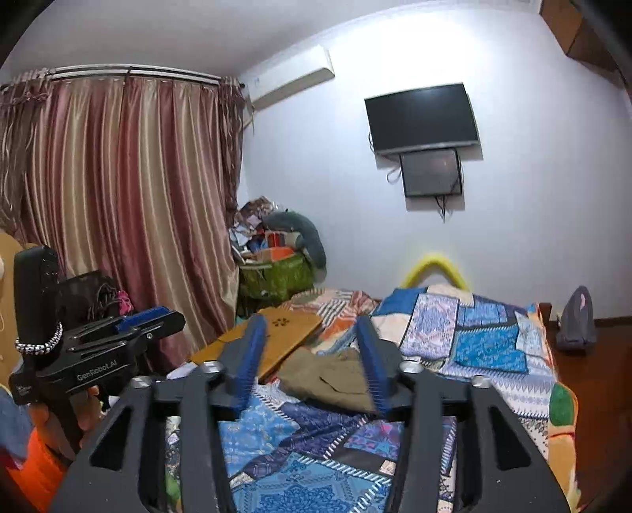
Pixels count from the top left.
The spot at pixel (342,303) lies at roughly 1.26 m from the camera.
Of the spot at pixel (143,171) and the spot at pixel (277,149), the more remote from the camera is the spot at pixel (277,149).
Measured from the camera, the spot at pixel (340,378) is 0.53 m away.
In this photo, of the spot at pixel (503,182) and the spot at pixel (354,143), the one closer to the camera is the spot at pixel (503,182).
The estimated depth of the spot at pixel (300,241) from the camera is 1.93 m.
